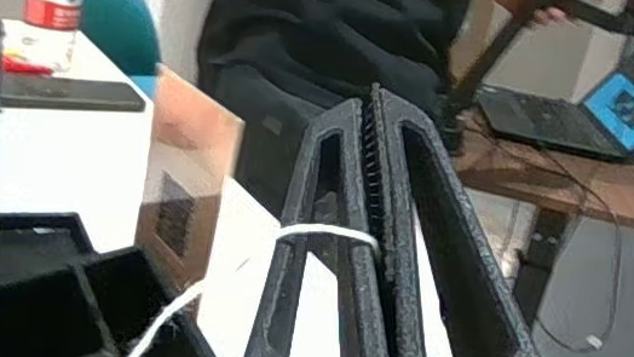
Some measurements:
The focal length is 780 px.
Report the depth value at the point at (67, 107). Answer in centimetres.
84 cm
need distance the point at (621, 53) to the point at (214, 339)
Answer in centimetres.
117 cm
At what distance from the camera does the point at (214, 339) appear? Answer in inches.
19 in
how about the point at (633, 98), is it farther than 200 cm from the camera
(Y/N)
N
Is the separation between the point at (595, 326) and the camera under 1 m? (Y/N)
N
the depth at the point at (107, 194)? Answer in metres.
0.66 m
